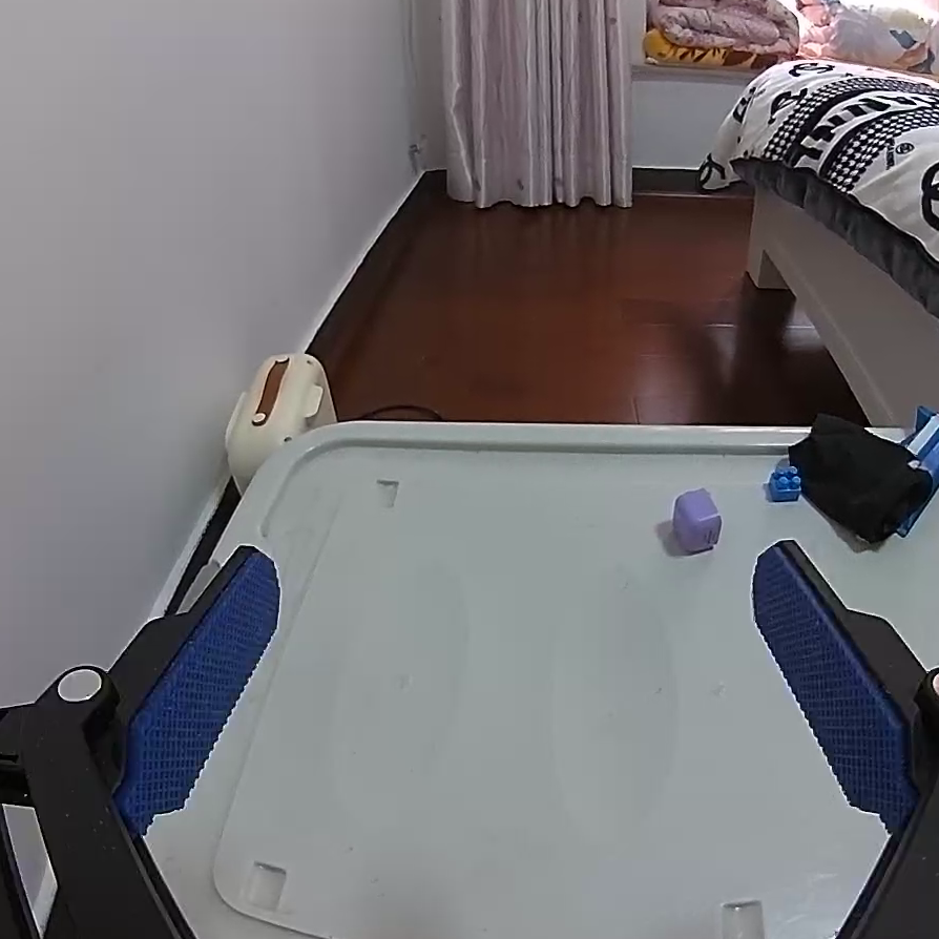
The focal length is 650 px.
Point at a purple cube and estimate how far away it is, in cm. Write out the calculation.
Pixel: (696, 521)
Edge pixels: (696, 488), (696, 554)
Size in the image = 554 - 488 = 66 px
Actual size ≈ 4.2 cm
Depth = focal length × actual size / size in the image = 650 × 4.2 / 66 = 41.4 cm
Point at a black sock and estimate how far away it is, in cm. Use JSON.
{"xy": [862, 484], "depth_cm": 39.5}
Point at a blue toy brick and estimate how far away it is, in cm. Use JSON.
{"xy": [784, 484], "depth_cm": 42.8}
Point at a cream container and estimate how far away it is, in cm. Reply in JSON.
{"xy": [279, 416], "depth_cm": 74.3}
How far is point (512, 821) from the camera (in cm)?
26.3
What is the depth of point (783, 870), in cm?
22.6
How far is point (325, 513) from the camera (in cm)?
44.3
